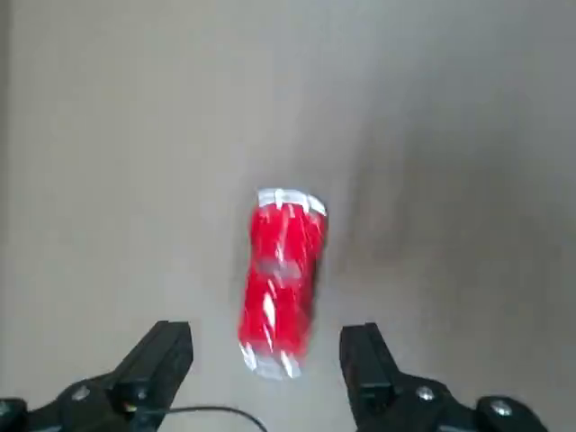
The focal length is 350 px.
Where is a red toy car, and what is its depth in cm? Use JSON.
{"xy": [281, 276], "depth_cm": 20.0}
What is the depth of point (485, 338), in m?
0.208
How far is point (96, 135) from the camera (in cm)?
24.1
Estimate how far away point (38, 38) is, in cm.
24.2
